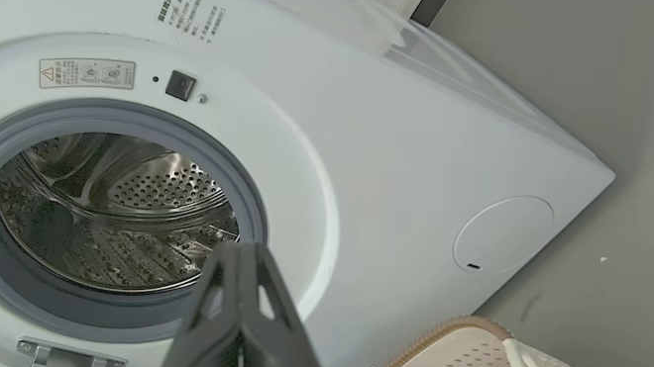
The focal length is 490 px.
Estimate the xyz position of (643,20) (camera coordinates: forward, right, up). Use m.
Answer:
(0.672, 0.375, 0.194)

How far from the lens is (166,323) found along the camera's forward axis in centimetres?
59.9

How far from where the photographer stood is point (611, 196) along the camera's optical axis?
0.617 m

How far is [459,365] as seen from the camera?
0.570m

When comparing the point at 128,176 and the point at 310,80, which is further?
the point at 128,176

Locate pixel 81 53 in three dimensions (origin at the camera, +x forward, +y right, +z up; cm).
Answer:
(39.3, -20.6, 11.1)

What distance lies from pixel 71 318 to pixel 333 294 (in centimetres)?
33.5

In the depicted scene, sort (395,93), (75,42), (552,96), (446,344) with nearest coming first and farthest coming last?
(75,42) < (395,93) < (446,344) < (552,96)

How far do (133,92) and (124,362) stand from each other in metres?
0.395

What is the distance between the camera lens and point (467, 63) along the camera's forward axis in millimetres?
774

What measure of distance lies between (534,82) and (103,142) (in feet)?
2.248

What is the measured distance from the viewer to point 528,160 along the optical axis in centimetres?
54.3

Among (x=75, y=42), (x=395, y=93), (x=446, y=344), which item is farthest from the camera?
(x=446, y=344)

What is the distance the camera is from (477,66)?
2.751 ft

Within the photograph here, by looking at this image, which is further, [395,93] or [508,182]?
[508,182]

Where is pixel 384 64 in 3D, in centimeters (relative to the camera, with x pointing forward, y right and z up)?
(44.7, 4.7, 10.1)

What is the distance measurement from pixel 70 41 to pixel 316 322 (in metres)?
0.419

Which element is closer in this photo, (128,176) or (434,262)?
(434,262)

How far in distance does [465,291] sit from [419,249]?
0.105 metres

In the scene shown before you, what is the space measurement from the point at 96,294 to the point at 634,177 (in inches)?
26.42

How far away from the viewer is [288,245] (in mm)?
556

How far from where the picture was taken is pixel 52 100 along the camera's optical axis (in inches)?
16.17

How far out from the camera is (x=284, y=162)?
0.497 meters
